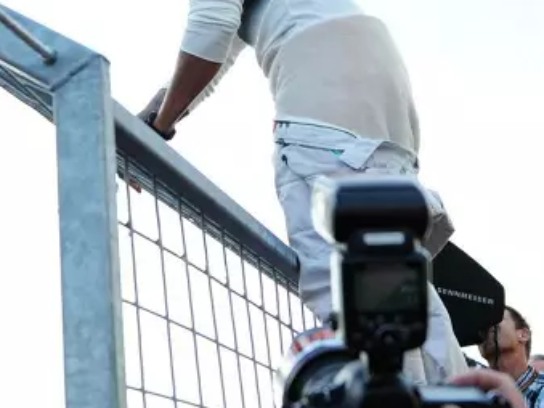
Q: Let me check the distance from the white racing suit near (302, 71) to the white trousers near (316, 254).
Options: 0.7 ft | 1.1 ft
A: 1.1 ft
Q: In this picture, how far from the camera is the white racing suit near (302, 71)?
Options: 5.8 ft | 20.2 ft | 10.8 ft
A: 10.8 ft
